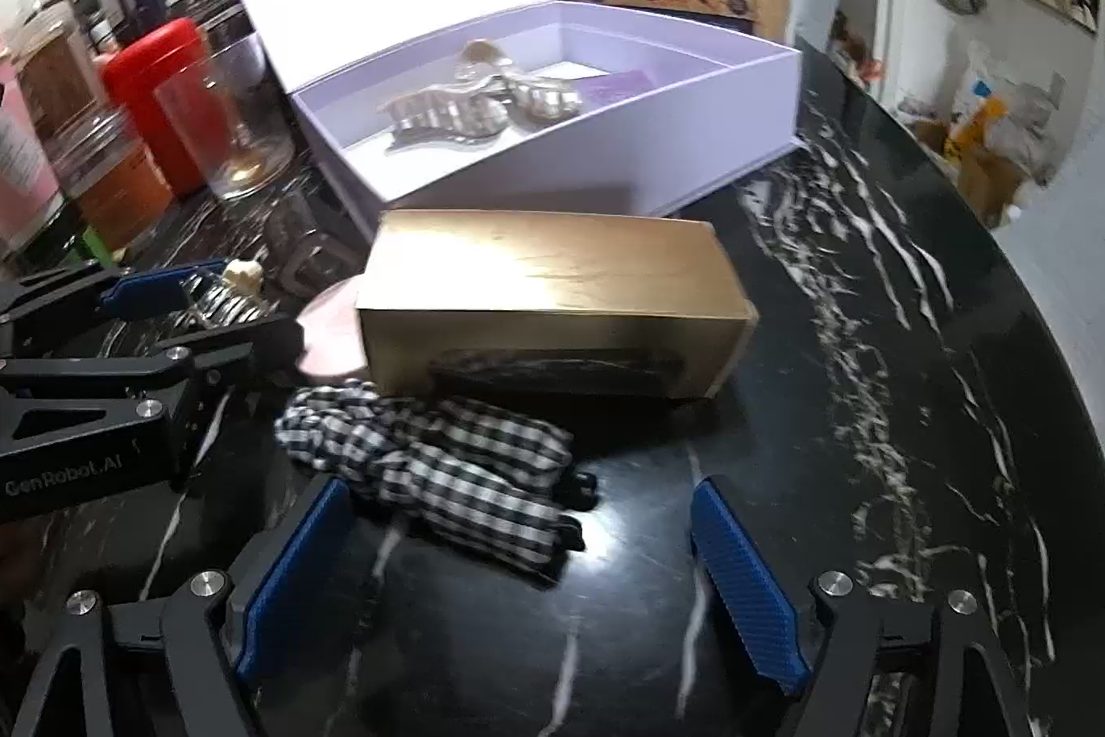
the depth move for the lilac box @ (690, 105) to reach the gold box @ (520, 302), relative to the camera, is closer
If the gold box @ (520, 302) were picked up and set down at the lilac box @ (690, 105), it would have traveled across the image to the right.
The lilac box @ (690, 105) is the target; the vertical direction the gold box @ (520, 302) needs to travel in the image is up.
